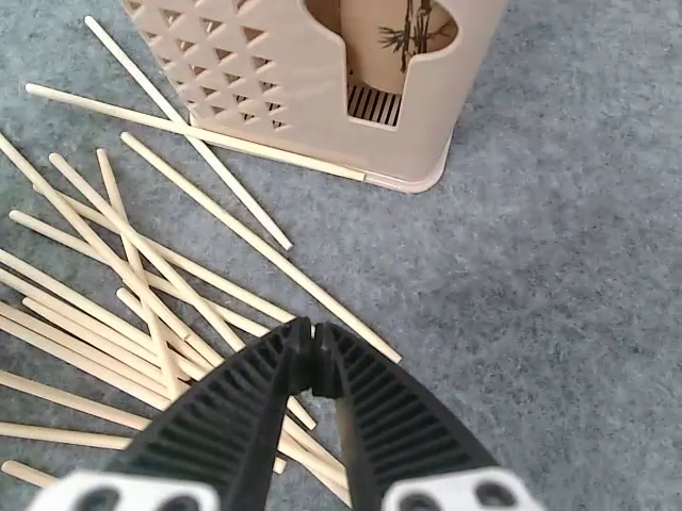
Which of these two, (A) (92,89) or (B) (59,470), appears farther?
(A) (92,89)

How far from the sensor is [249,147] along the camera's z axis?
25.9 centimetres

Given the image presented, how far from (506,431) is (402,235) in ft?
0.352

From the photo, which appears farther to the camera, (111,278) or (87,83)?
(87,83)

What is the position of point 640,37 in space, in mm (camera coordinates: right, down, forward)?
(172, -130, 286)

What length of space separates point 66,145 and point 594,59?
1.002 ft

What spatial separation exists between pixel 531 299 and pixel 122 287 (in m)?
0.208

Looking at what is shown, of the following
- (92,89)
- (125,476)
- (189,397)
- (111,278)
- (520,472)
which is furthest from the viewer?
(92,89)

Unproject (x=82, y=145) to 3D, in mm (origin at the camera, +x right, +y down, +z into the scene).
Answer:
(-150, -62, 269)

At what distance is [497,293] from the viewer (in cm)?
24.4

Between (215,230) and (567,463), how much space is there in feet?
0.676

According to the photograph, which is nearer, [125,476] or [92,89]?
[125,476]

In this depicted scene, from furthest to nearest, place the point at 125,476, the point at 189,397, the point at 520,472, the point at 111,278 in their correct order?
the point at 111,278
the point at 520,472
the point at 189,397
the point at 125,476

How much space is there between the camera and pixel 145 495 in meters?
0.071

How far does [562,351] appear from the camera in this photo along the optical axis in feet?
0.775

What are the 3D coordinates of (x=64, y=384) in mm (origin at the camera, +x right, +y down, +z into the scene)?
(-139, 62, 234)

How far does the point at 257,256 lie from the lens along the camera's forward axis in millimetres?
251

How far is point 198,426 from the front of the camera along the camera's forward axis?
90 millimetres

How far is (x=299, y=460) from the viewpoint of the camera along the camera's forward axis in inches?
8.55

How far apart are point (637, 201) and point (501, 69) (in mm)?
105

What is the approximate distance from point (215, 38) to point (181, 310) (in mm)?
131

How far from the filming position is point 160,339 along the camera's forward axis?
9.20 inches

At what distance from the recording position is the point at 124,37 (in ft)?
0.947
